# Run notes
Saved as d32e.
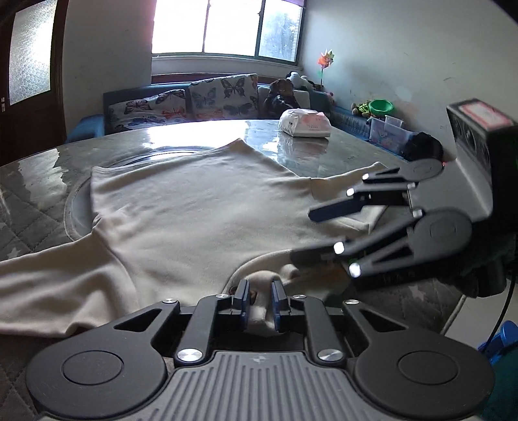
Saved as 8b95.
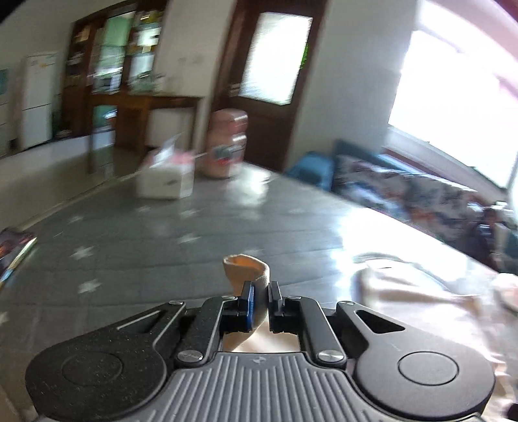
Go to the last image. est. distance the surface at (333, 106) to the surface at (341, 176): 624 mm
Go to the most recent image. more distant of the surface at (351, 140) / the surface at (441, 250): the surface at (351, 140)
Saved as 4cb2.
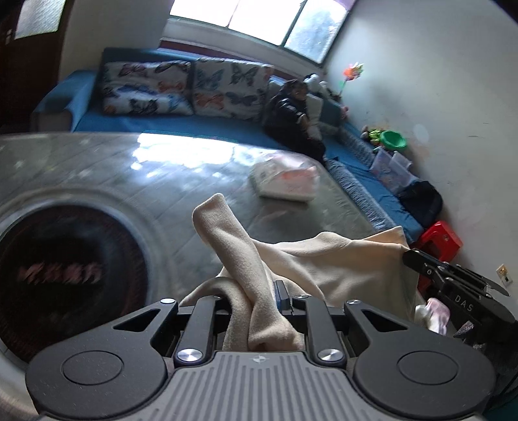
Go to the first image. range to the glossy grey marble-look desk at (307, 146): 524 mm
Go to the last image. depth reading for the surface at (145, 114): 1211 mm
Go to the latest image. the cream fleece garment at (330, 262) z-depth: 216 mm
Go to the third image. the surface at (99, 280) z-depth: 216 mm
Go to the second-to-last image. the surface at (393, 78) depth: 1484 mm
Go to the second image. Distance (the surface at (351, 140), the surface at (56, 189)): 2752 mm
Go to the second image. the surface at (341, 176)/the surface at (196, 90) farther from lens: the surface at (196, 90)
